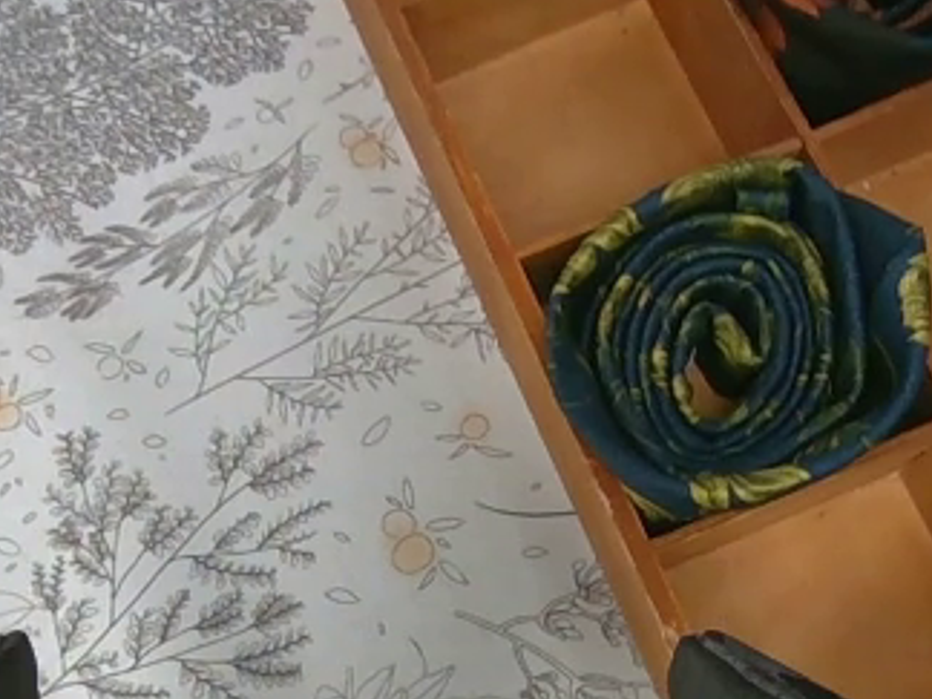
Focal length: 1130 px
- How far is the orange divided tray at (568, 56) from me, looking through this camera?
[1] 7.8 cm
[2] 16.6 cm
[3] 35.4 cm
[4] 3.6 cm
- [3] 35.4 cm
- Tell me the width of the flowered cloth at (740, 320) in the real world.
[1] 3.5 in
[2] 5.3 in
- [1] 3.5 in
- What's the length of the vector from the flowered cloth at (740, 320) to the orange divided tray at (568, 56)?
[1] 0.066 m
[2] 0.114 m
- [2] 0.114 m
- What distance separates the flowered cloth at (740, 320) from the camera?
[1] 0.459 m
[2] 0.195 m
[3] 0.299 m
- [3] 0.299 m
